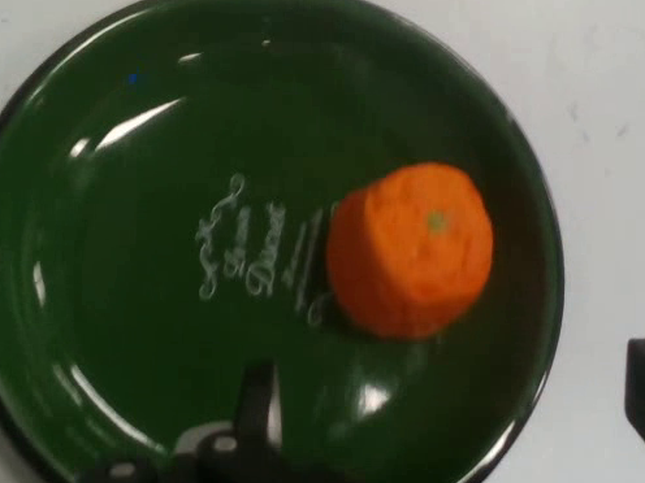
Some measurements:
Operator: How far apart are the spot at x=83, y=17 and the spot at x=481, y=322 in real space, point to point? Tell me briefly.
Robot: I get 21.5 centimetres.
Operator: Kindly provide the distance between the spot at x=228, y=296 and the spot at x=310, y=426. Tell me briefly.
Robot: It's about 6.0 centimetres.
Operator: At what distance from the camera does the spot at x=310, y=426 appear? Tell me briefly.
Robot: Depth: 30.1 centimetres.
Operator: From where this photo was taken, how far away is the spot at x=481, y=322? Tell me briefly.
Robot: The spot at x=481, y=322 sits about 32.2 centimetres away.
